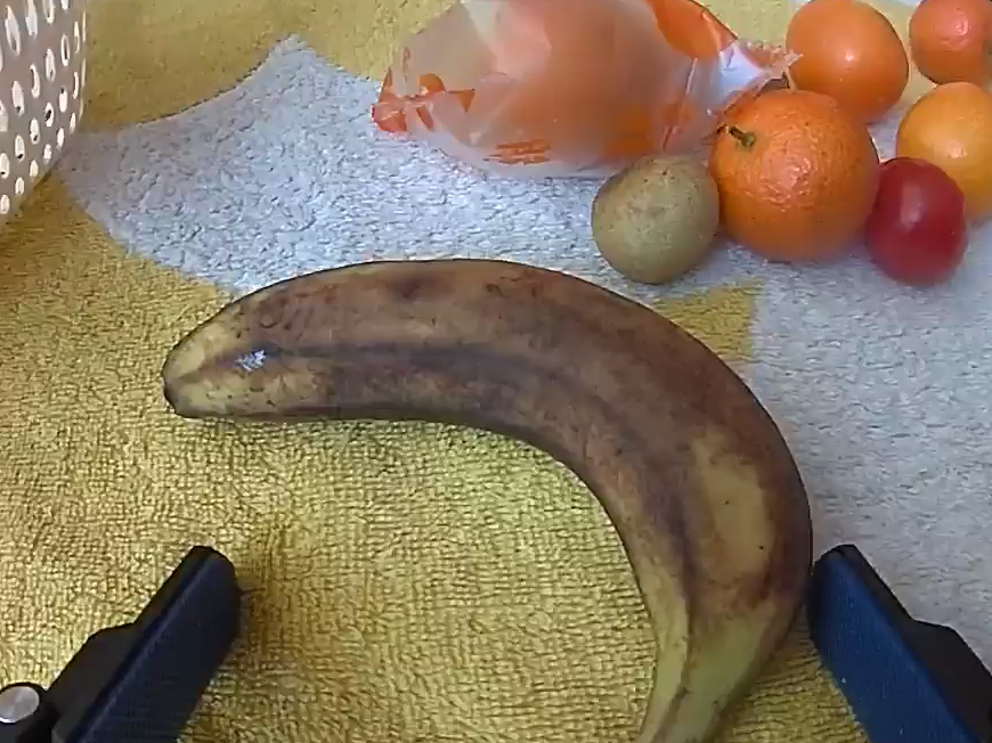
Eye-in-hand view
When shrinking the frame from the right edge only, which survives the crop longest, the overripe brown-yellow banana or the red tomato near (917,217)? Answer: the overripe brown-yellow banana
In the camera image, the red tomato near (917,217) is present on which side of the overripe brown-yellow banana: left or right? Answer: right
For someone being photographed and looking back at this camera, is the kiwi on their left or right? Answer: left
